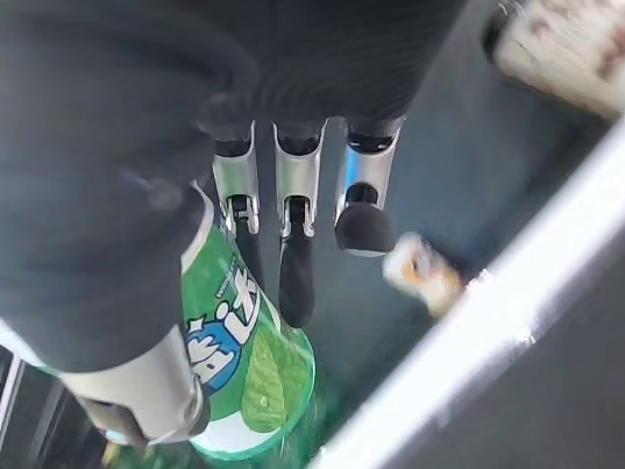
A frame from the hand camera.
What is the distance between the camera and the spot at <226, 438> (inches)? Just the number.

4.6

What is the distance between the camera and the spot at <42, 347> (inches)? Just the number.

2.4

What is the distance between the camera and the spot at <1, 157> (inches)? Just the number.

1.7

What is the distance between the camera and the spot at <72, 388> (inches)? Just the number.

2.8

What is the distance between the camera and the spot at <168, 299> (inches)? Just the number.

2.8

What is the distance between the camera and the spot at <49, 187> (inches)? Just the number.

1.8

